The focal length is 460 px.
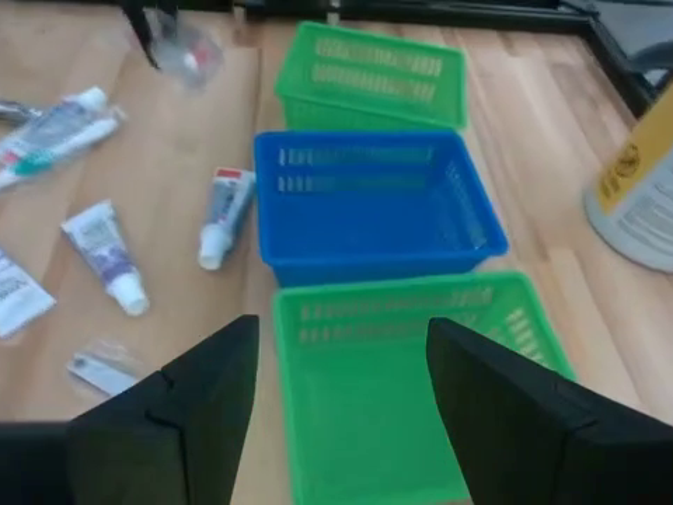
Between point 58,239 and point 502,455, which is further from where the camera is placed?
point 58,239

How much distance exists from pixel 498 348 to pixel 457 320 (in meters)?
0.217

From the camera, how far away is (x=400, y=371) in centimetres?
28.9

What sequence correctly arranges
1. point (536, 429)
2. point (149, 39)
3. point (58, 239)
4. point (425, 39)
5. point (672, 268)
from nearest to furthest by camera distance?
point (536, 429) < point (149, 39) < point (58, 239) < point (672, 268) < point (425, 39)

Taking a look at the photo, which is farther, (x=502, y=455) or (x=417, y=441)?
(x=417, y=441)

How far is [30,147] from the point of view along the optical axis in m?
0.351

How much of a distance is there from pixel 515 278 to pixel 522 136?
0.745ft

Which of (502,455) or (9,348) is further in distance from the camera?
(9,348)

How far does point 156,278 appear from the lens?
30.8 centimetres

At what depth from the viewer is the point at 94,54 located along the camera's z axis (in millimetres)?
448

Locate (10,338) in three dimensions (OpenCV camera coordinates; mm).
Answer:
(-203, 54, 269)

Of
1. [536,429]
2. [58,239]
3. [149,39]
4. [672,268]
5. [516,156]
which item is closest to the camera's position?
[536,429]

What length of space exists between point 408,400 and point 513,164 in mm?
252

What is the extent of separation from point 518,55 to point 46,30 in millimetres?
521

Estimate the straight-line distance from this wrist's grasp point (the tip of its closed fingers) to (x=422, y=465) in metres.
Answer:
0.185

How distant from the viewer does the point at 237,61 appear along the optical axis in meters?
0.468

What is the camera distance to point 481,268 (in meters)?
0.349

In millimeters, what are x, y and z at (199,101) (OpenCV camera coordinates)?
(-129, -142, 423)

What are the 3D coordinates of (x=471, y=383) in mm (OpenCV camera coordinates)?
(25, 24, 85)

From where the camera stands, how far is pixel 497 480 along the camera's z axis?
77 millimetres

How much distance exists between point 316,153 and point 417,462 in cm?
21.5

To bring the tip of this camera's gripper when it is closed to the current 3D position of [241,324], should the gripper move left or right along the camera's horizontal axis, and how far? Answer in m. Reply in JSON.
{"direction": "left", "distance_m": 0.024}

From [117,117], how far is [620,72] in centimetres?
52.6

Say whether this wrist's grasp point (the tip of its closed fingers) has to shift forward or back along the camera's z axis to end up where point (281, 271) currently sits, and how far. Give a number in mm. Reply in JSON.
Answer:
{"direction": "forward", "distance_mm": 156}

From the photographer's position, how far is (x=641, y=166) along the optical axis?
33.8 centimetres

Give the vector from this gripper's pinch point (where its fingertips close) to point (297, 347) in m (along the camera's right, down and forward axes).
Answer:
(-0.028, 0.039, 0.173)

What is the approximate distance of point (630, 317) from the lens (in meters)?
0.340
